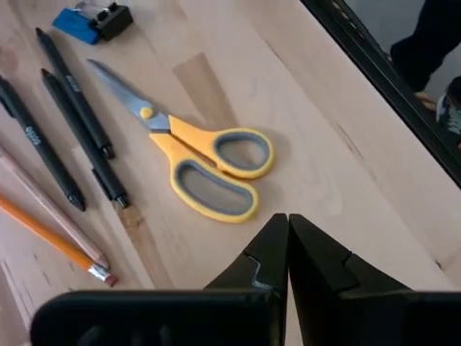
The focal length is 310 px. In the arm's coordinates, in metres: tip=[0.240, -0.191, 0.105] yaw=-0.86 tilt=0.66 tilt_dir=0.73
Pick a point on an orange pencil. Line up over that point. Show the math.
Orange pencil: at (27, 223)
Spot straight below the gripper: (283, 252)
Gap right in the picture ≈ -0.190 m
Gap up in the picture ≈ 0.021 m
Picture right, in the arm's axes = (cos(yaw), sin(yaw)) = (cos(-0.86), sin(-0.86)) = (0.652, -0.758)
Picture up, in the arm's axes = (-sin(yaw), cos(yaw)) = (0.758, 0.652)
Move = gap right × picture right + gap up × picture up = -0.190 × (0.652, -0.758) + 0.021 × (0.758, 0.652) = (-0.108, 0.158) m
Target = tip + move = (0.240, -0.191) + (-0.108, 0.158) = (0.132, -0.033) m
Distance to move = √((-0.108)² + 0.158²) = 0.191 m
Already lined up (within 0.02 m)? 0.191 ≥ 0.02, so no
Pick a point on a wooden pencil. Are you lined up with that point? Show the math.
Wooden pencil: at (24, 180)
Spot straight below the gripper: (283, 252)
Gap right in the picture ≈ -0.199 m
Gap up in the picture ≈ 0.054 m
Picture right, in the arm's axes = (cos(yaw), sin(yaw)) = (cos(-0.86), sin(-0.86)) = (0.652, -0.758)
Picture up, in the arm's axes = (-sin(yaw), cos(yaw)) = (0.758, 0.652)
Move = gap right × picture right + gap up × picture up = -0.199 × (0.652, -0.758) + 0.054 × (0.758, 0.652) = (-0.089, 0.186) m
Target = tip + move = (0.240, -0.191) + (-0.089, 0.186) = (0.151, -0.005) m
Distance to move = √((-0.089)² + 0.186²) = 0.206 m
Lined up (within 0.02 m)? 0.206 ≥ 0.02, so no
